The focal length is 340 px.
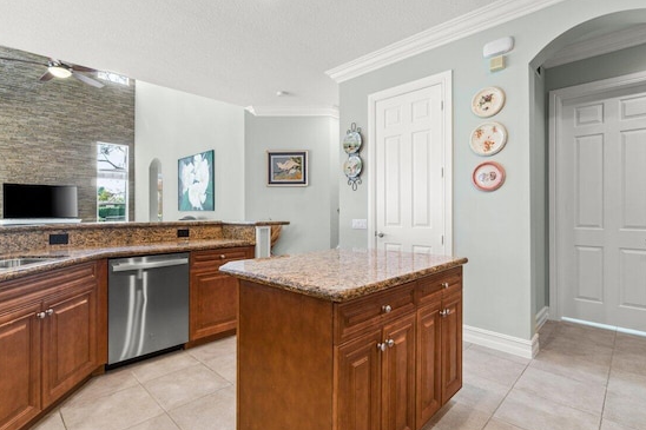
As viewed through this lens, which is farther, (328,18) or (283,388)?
(328,18)

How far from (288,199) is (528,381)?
3980mm

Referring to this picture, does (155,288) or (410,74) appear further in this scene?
(410,74)

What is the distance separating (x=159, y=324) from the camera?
2622 millimetres

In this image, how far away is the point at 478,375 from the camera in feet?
7.96

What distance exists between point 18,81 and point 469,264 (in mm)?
9269

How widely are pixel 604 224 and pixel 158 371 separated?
4.15m

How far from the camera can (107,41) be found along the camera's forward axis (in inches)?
118

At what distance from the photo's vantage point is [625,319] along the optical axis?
327 cm

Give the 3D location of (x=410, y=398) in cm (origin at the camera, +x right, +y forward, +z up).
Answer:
(40, 160, -85)

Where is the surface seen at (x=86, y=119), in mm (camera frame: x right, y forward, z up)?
(-5690, 7753, 2299)

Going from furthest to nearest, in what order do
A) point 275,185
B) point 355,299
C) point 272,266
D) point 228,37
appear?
point 275,185
point 228,37
point 272,266
point 355,299

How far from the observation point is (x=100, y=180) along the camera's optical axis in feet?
26.3

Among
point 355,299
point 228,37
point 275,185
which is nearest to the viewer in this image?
point 355,299

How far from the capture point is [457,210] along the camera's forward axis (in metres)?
3.01

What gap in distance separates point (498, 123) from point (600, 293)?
207cm

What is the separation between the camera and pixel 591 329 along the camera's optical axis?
131 inches

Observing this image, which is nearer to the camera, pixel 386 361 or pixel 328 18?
pixel 386 361

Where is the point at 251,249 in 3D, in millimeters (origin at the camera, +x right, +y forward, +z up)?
(-690, 3195, -324)

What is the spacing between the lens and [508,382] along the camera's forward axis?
2.33m

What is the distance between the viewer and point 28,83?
273 inches

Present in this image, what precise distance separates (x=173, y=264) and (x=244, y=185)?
304 cm

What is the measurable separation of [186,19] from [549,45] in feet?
9.43
